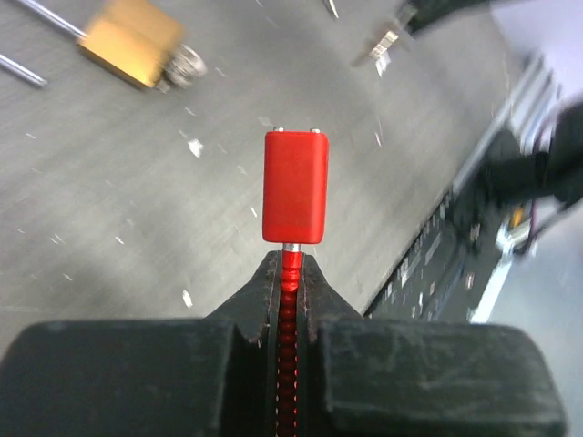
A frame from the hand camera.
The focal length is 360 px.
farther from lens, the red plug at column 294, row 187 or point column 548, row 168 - Point column 548, row 168
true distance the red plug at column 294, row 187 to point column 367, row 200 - 0.245 metres
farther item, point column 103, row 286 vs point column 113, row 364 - Point column 103, row 286
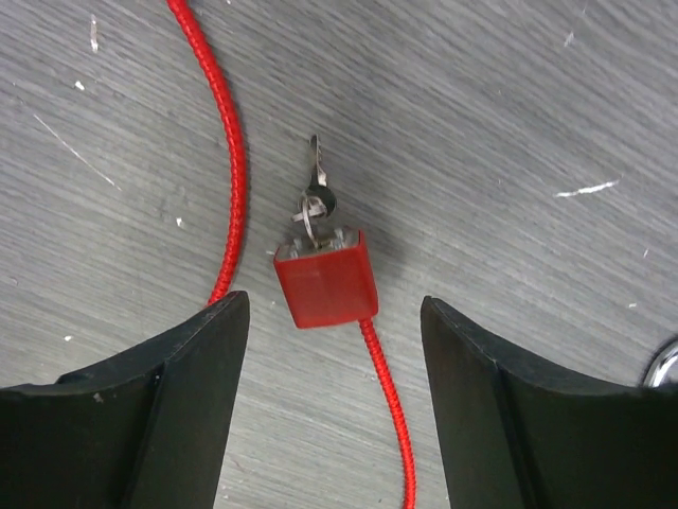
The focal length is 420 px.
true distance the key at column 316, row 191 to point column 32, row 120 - 0.102 metres
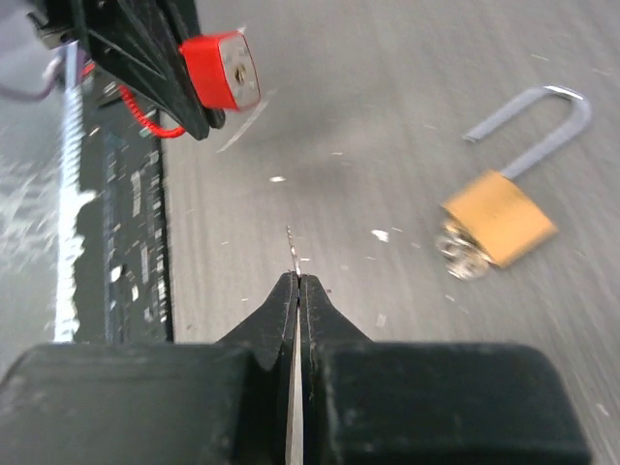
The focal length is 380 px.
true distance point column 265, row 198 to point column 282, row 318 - 0.247 metres
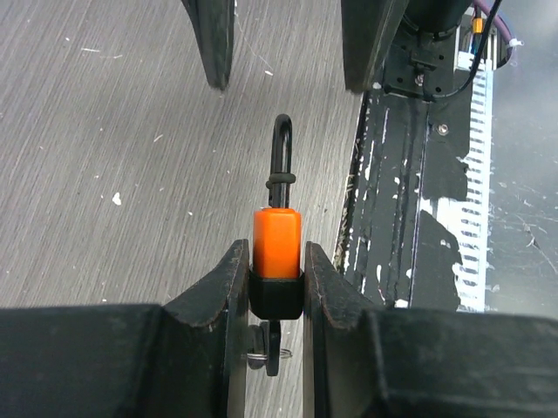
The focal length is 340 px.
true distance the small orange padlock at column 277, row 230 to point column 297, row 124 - 0.215 metres
